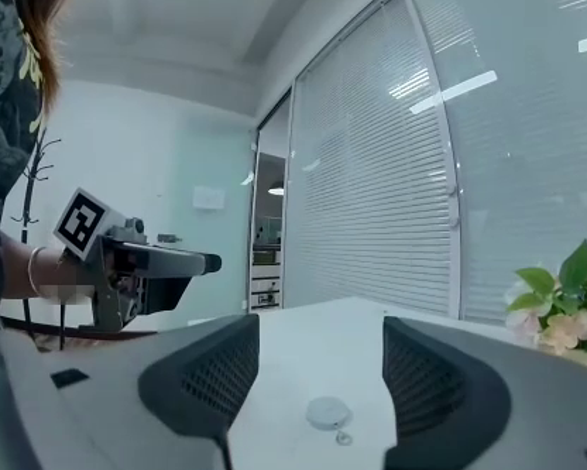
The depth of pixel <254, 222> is 84.7 in.
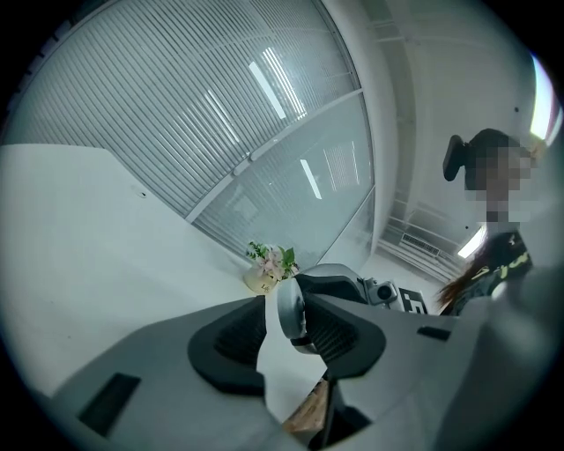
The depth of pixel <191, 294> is 7.4 in.
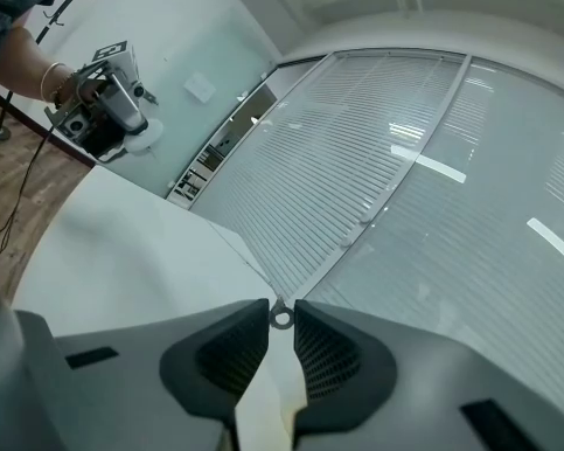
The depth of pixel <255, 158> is 39.3 in.
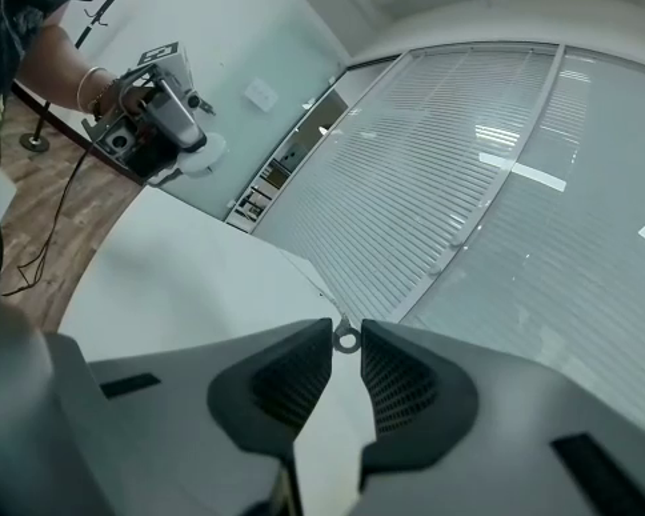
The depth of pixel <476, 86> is 20.6 in.
